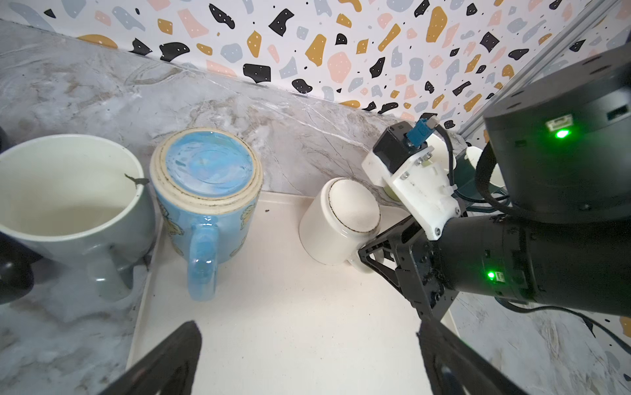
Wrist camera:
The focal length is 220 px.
how far do the fingers have to go forward to get to the blue butterfly mug at <208, 192>
Measure in inches. A rough figure will do.
3 in.
You're looking through the wrist camera. How would you move to aim straight at the blue butterfly mug at <208, 192>, in inches? A rough figure will do.
3 in to the left, 1 in up.
